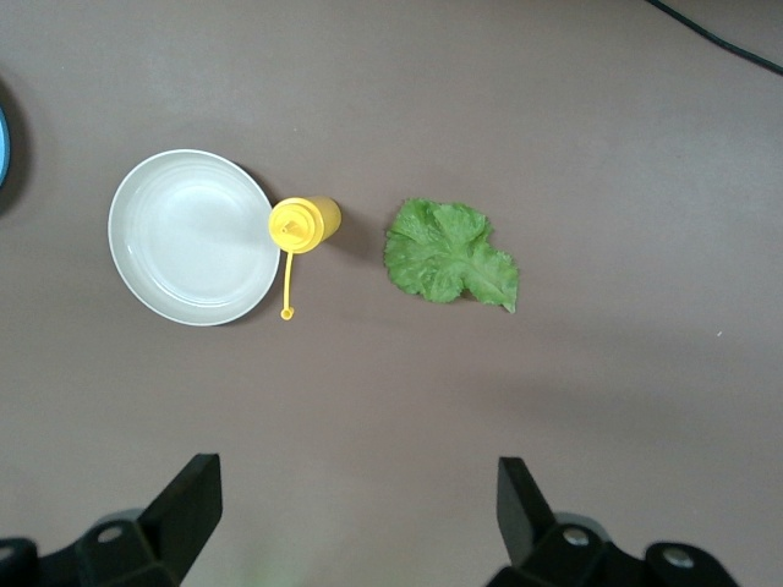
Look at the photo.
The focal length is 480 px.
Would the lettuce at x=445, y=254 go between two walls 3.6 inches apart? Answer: no
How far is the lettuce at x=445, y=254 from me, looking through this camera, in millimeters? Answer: about 528 millimeters
